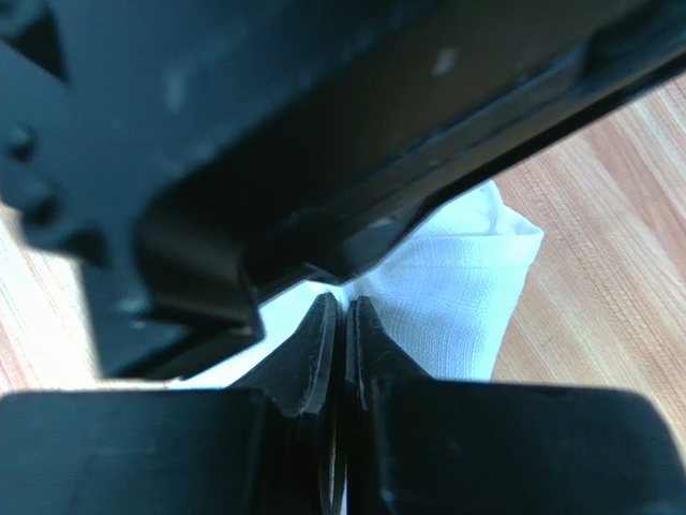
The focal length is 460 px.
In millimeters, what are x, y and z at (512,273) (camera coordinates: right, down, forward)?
(57, 5, 156)

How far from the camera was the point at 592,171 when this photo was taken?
167 mm

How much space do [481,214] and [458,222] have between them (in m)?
0.012

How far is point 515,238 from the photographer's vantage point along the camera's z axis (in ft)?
0.514

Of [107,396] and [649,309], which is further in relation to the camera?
[649,309]

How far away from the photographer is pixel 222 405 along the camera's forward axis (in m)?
0.034

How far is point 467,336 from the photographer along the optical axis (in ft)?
0.475

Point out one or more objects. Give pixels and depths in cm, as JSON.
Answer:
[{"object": "napkin", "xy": [457, 285], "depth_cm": 14.4}]

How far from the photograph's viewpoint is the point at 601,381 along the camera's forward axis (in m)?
0.160

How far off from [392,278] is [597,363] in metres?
0.081

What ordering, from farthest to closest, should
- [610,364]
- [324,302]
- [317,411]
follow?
[610,364] → [324,302] → [317,411]

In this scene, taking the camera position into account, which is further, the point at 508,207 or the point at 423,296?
the point at 508,207

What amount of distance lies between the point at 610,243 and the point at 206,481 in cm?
17.1

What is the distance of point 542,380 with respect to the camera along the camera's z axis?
0.159 meters

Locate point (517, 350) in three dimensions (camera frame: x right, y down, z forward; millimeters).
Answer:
(60, 32, 160)

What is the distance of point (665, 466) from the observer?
3.1 cm

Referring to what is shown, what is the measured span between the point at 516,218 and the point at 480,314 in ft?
0.129

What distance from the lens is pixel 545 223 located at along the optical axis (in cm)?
16.5
